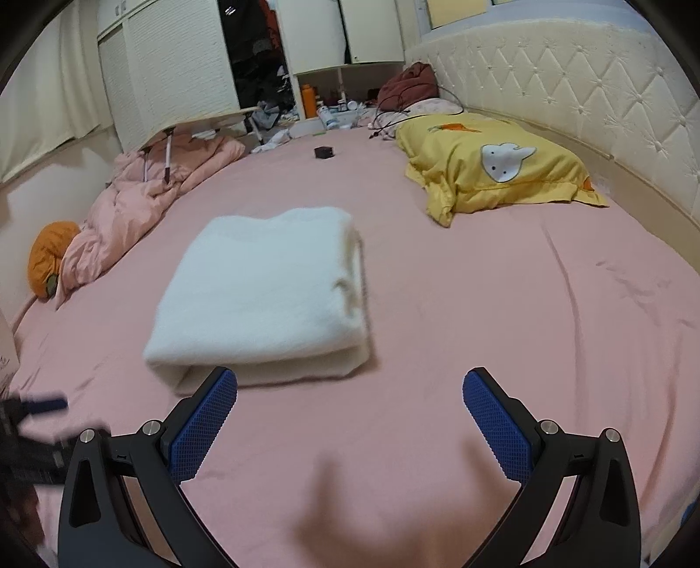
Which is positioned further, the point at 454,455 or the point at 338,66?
the point at 338,66

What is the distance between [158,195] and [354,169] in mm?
717

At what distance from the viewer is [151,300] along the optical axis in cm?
36.7

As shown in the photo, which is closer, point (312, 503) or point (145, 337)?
point (312, 503)

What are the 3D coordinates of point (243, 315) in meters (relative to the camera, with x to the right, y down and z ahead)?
(-0.091, 0.020, 0.220)

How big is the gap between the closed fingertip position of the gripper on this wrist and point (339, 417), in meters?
0.09

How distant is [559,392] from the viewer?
0.543 ft

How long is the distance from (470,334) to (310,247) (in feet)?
0.60

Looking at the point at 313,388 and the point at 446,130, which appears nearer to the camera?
the point at 313,388

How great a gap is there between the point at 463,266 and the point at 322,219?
187 mm

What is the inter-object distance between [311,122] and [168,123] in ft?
2.72

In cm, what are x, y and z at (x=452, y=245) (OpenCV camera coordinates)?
(14.2, -6.5, 34.6)

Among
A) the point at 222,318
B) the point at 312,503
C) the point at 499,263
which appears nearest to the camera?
the point at 312,503

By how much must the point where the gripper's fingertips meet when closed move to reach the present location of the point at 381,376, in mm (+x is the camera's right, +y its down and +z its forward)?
(28, 36, 94)

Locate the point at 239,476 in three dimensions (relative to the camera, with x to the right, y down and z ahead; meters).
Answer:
(-0.085, 0.143, 0.161)

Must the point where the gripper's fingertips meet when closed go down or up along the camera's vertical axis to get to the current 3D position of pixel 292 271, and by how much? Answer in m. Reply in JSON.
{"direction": "up", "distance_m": 0.057}

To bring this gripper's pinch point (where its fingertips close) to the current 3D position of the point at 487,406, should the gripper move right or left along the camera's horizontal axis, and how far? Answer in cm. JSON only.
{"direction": "right", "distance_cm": 5.0}

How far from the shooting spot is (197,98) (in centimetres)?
108.4

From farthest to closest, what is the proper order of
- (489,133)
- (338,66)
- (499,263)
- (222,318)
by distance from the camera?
(338,66)
(489,133)
(499,263)
(222,318)

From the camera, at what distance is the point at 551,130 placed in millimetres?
448

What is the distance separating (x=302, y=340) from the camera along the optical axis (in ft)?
0.67

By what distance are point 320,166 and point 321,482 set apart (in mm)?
778

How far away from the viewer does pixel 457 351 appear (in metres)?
0.23

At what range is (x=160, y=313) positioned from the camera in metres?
0.23

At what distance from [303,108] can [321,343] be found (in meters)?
1.56

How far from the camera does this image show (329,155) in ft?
2.68

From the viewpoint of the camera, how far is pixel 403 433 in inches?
7.11
